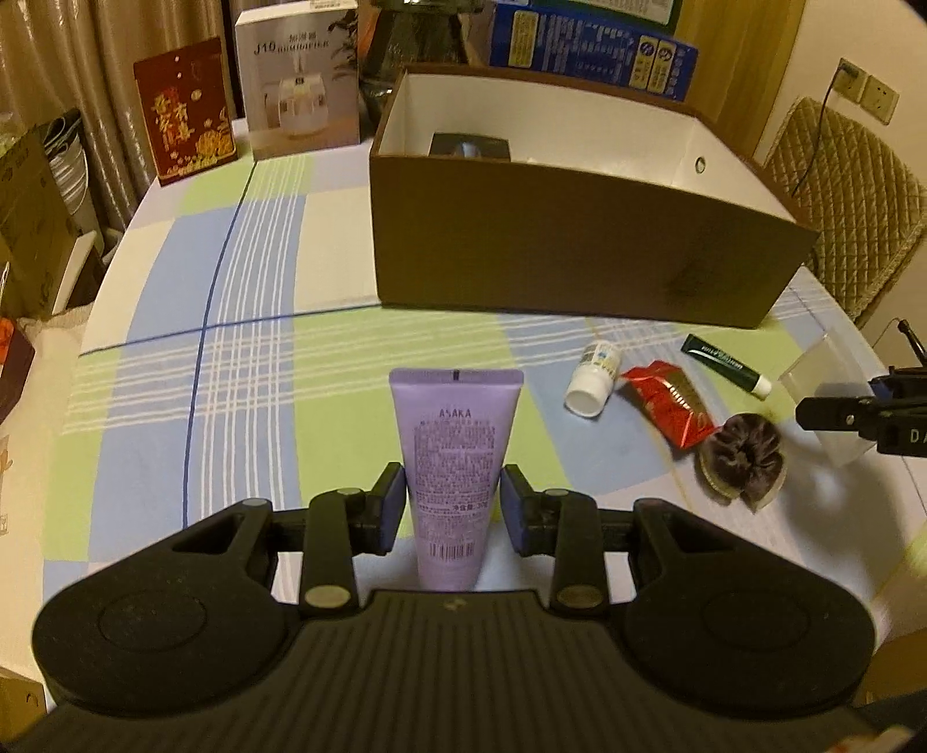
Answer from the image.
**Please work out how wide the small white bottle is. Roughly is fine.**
The real width of the small white bottle is roughly 3cm.

